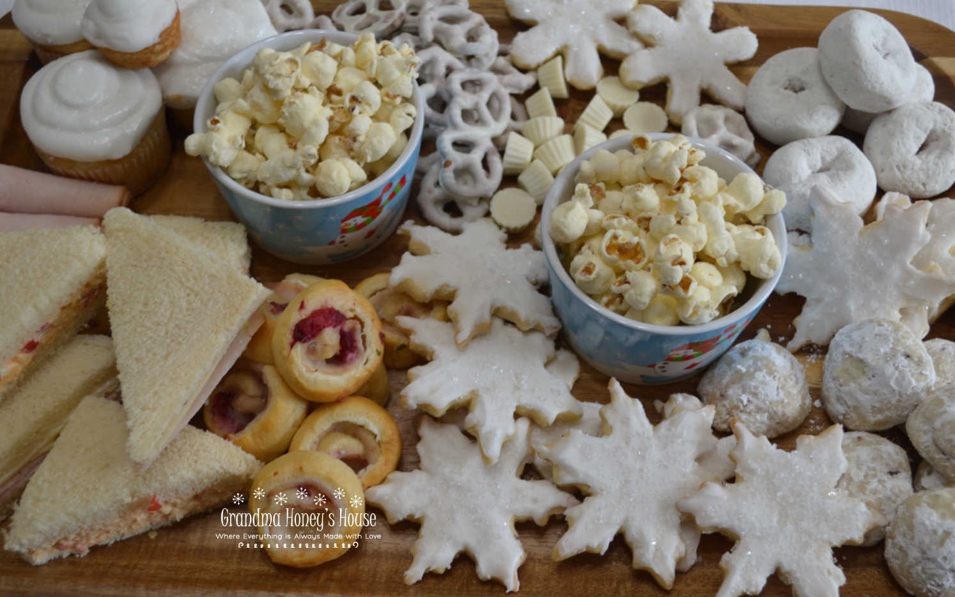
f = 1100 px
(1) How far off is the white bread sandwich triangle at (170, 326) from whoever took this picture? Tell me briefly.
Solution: Maybe 51.0 cm.
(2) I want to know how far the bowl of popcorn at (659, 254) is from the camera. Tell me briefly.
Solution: Roughly 46.1 cm from the viewpoint.
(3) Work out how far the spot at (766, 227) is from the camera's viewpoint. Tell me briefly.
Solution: Maybe 49.2 cm.
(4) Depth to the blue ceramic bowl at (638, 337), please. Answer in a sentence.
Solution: Its depth is about 48.3 cm.
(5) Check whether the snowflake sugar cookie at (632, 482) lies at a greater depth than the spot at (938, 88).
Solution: No.
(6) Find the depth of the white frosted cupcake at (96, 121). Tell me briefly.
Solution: 53.9 cm.
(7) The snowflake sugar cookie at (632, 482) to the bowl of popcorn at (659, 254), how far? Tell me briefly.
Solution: roughly 10.2 cm
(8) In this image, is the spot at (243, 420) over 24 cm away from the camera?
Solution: Yes.
